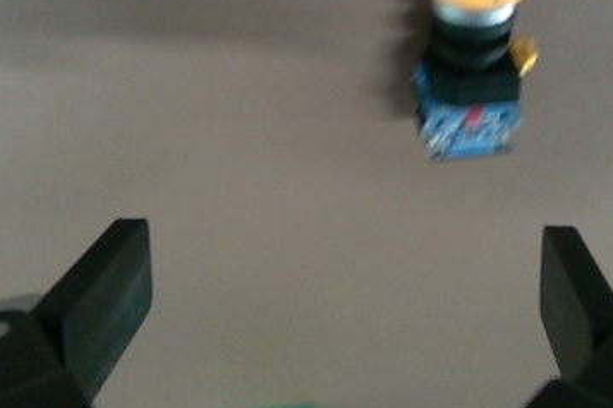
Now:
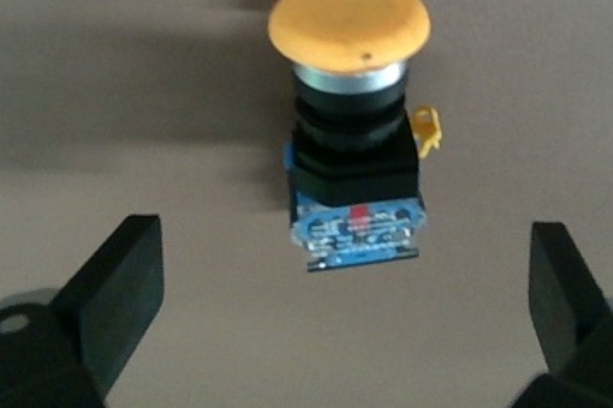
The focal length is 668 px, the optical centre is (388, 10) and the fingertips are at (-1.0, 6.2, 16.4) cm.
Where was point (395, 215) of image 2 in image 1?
[499, 119]
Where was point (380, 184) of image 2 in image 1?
[490, 94]
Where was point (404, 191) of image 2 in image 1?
[507, 100]
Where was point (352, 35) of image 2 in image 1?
out of view
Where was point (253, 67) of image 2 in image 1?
[391, 5]
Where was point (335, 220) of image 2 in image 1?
[455, 121]
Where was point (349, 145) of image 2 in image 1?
[470, 65]
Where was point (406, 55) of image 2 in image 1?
out of view
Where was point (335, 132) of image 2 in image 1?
[460, 55]
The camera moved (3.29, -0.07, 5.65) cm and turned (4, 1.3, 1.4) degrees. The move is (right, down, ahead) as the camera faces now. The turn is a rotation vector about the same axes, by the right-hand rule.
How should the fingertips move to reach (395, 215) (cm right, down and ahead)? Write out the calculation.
In image 1: (499, 119)
Lens distortion: small
Corrected for the turn = (499, 119) rotated by (-4, -1.3, -1.4) degrees = (488, 164)
Parallax in x = 488 - 395 = 93 px
Pixels from centre = 488 - 388 = 100 px
Depth = (focal length · move right - pixels from centre · move ahead) / parallax = (668 · 3.29 - 100 · 5.65) / 93 = (2197.72 - 565) / 93 = 1632.72 / 93 = 17.6 cm
Right of the camera = (x - centre x) · depth / focal length = (395 - 388) · 17.6 / 668 = 0.2 cm
Down from the camera = (y - centre y) · depth / focal length = (215 - 10) · 17.6 / 668 = 5.4 cm
From the fingertips = (right, down, depth) - fingertips = (0.2, 5.4, 17.6) - (-1.0, 6.2, 16.4) = (1.2, -0.8, 1.2) cm
If I closed now, would that point be between the fingertips? maybe
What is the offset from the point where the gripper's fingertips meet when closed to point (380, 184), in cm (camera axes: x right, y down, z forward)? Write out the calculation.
In image 1: (490, 94)
Lens distortion: small
Corrected for the turn = (490, 94) rotated by (-4, -1.3, -1.4) degrees = (478, 139)
Parallax in x = 478 - 380 = 98 px
Pixels from centre = 478 - 388 = 90 px
Depth = (focal length · move right - pixels from centre · move ahead) / parallax = (668 · 3.29 - 90 · 5.65) / 98 = (2197.72 - 508.5) / 98 = 1689.22 / 98 = 17.2 cm
Right of the camera = (x - centre x) · depth / focal length = (380 - 388) · 17.2 / 668 = -0.2 cm
Down from the camera = (y - centre y) · depth / focal length = (184 - 10) · 17.2 / 668 = 4.5 cm
From the fingertips = (right, down, depth) - fingertips = (-0.2, 4.5, 17.2) - (-1.0, 6.2, 16.4) = (0.8, -1.7, 0.8) cm
If I closed now, would that point be between the fingertips? maybe
